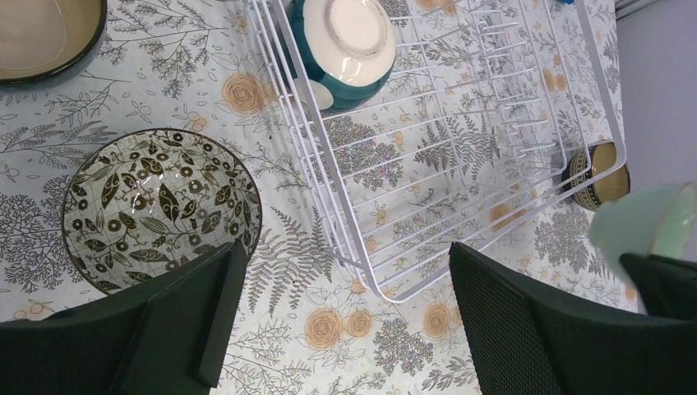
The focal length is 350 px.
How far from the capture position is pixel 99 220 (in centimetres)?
23.5

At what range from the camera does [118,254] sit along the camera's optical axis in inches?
9.53

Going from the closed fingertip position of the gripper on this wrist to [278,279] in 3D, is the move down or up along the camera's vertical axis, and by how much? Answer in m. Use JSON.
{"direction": "down", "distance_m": 0.054}

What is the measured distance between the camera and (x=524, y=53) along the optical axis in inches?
21.76

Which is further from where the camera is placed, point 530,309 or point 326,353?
point 326,353

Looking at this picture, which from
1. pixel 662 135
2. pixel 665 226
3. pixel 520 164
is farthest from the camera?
pixel 662 135

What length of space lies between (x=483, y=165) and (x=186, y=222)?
0.377 meters

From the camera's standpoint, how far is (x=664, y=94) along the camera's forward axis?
68.4 centimetres

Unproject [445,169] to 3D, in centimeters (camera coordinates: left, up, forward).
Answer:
(-12.0, 4.1, 44.6)

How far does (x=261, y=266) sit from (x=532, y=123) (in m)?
0.436

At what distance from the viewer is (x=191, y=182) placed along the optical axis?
0.274 m

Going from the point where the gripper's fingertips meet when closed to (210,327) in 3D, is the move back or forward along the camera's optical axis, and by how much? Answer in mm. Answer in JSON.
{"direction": "back", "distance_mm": 38}

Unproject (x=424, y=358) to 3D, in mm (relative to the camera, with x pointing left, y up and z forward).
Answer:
(-85, -180, 403)

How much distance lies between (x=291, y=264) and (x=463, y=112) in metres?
0.302

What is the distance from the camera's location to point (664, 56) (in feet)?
2.252

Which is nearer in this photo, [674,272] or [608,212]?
[674,272]

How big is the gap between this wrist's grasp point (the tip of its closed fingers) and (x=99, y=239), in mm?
183

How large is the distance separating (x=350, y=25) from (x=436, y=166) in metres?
0.210

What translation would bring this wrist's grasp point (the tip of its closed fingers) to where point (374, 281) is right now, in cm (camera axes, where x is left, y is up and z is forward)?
(-1.9, -3.7, 9.6)

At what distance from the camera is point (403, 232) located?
0.406 m

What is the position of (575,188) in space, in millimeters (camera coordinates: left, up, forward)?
(-313, 17, 486)

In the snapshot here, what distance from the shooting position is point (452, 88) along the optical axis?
466 mm

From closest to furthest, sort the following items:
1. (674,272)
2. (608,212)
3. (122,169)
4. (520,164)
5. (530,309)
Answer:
(530,309), (122,169), (674,272), (608,212), (520,164)

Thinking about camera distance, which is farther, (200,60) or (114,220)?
(200,60)

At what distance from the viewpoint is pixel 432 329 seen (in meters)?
0.412

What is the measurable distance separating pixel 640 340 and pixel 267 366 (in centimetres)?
31.9

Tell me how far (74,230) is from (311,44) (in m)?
0.209
